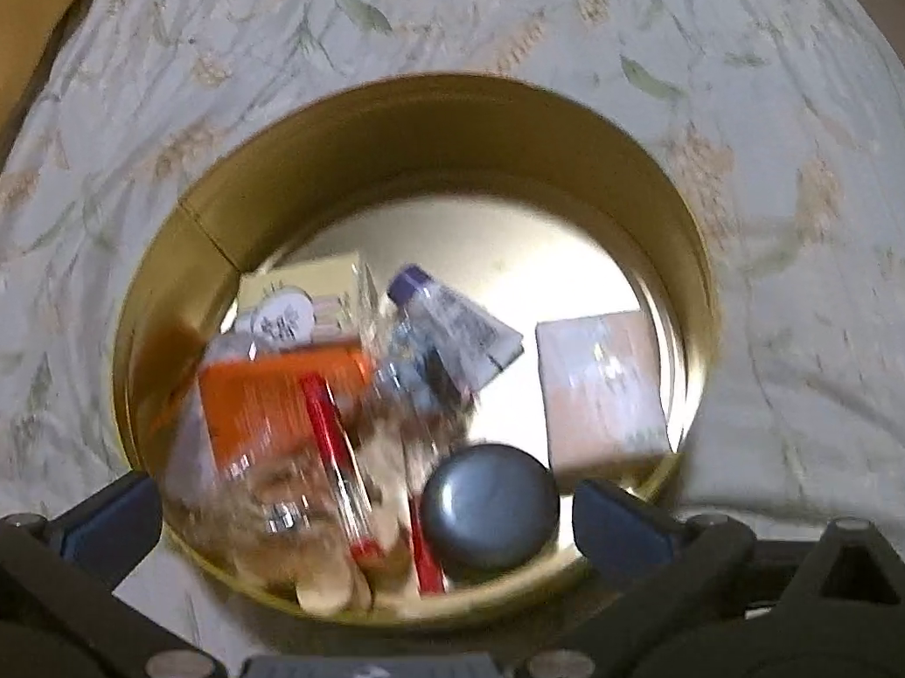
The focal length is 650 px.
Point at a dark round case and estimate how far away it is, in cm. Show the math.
Location: (490, 506)
Opposite edges: (425, 543), (550, 473)
Apparent size = √((550 − 425)² + (543 − 473)²) = 143 px
Physical size ≈ 6.0 cm
Depth = focal length × physical size ÷ apparent size = 650 × 6.0 ÷ 143 = 27.3 cm
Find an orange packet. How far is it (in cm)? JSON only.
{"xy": [258, 405], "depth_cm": 27.4}
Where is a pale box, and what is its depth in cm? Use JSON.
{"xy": [603, 392], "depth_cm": 26.4}
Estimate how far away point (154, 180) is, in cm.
45.0
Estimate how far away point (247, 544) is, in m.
0.245
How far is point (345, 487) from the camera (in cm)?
25.0
